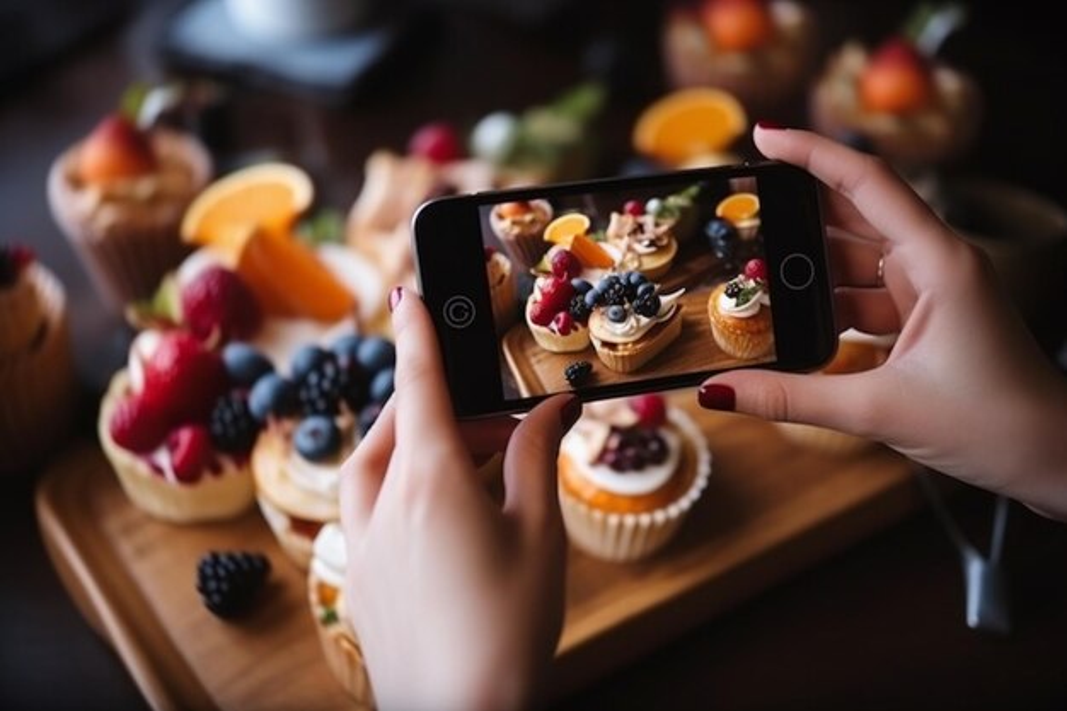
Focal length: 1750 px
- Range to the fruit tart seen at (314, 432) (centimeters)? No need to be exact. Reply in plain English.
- Along the camera's viewing axis, the fruit tart seen at (314, 432) is 67cm out.
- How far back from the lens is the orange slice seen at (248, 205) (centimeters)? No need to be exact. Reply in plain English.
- The picture puts the orange slice seen at (248, 205) at a depth of 78cm.
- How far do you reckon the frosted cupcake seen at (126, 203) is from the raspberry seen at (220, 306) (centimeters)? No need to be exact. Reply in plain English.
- Taking depth into account, the frosted cupcake seen at (126, 203) and the raspberry seen at (220, 306) are 9cm apart.
